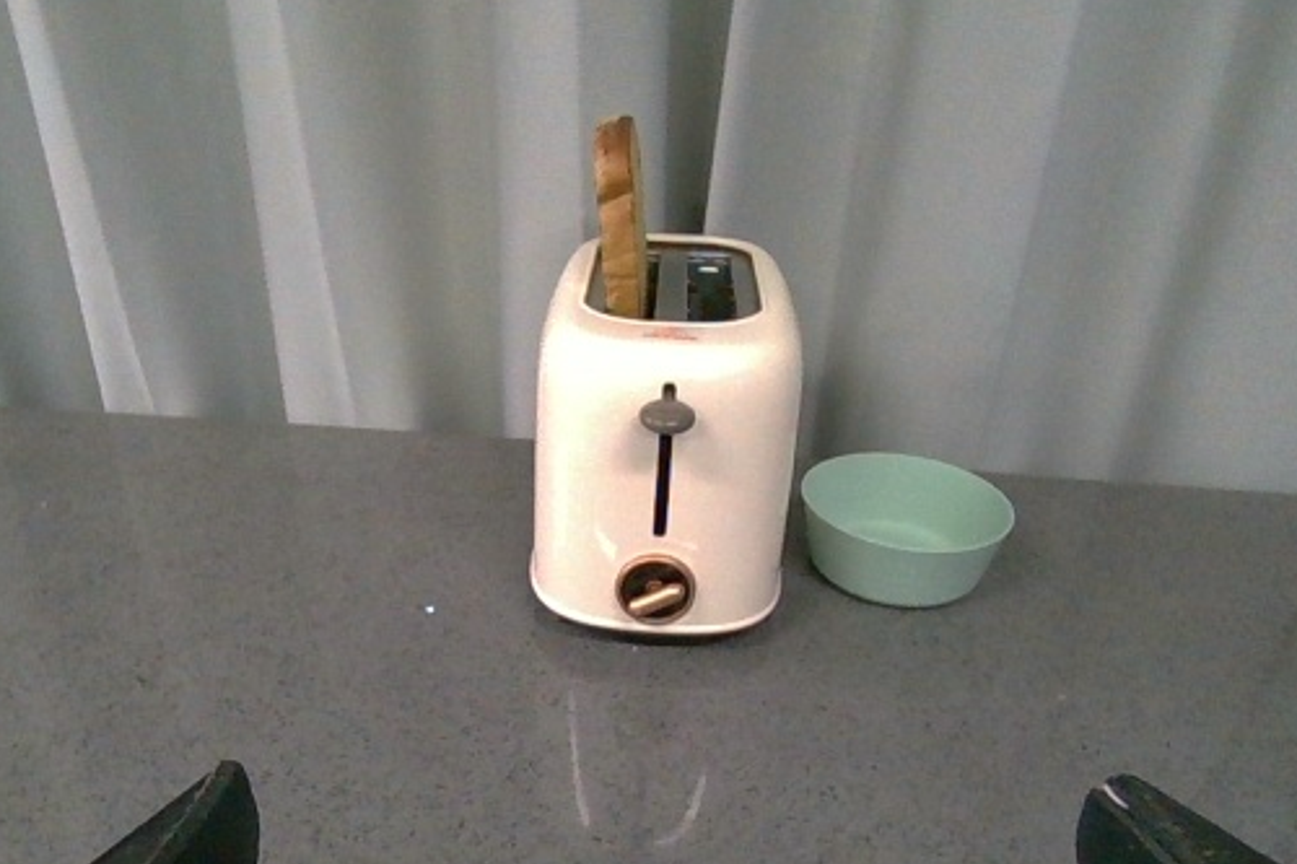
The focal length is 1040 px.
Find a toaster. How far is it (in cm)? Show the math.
Position in the image: (667, 411)
Edges: (538, 429), (795, 441)
Size in the image = √((795 - 538)² + (441 - 429)²) = 257 px
True size ≈ 12.2 cm
Distance = focal length · true size / size in the image = 1040 · 12.2 / 257 = 49.4 cm
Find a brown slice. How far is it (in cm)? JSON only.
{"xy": [616, 164], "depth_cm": 49.8}
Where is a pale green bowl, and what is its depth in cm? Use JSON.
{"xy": [927, 520], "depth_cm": 65.1}
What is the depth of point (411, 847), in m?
0.425
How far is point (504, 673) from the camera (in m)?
0.527
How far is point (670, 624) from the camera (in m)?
0.522
